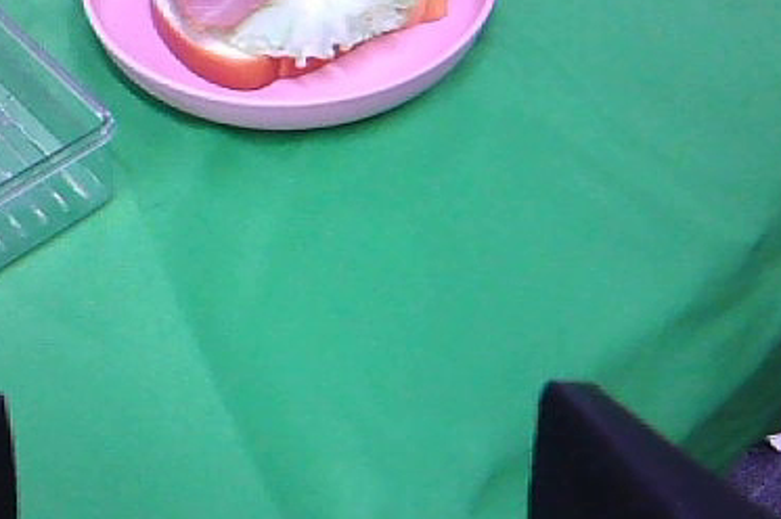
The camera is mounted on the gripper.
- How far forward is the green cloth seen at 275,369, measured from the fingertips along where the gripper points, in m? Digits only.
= 0.253
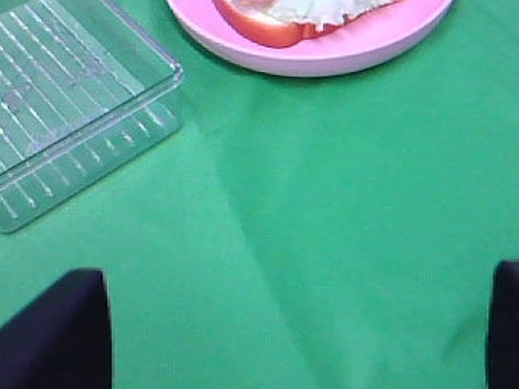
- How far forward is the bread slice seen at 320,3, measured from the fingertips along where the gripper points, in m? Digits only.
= 0.391
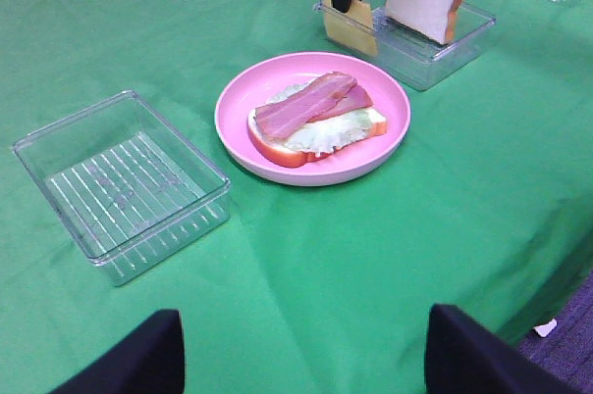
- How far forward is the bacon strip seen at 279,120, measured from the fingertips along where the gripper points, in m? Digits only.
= 0.413
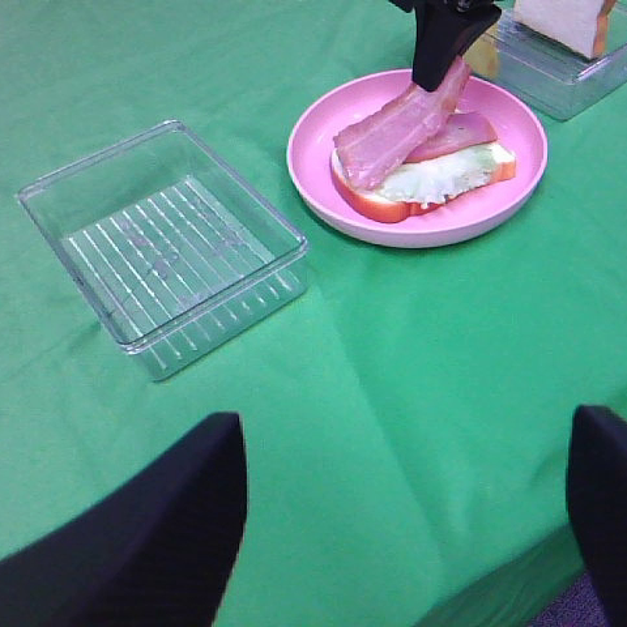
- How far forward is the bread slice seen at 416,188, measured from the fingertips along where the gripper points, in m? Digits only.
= 0.389
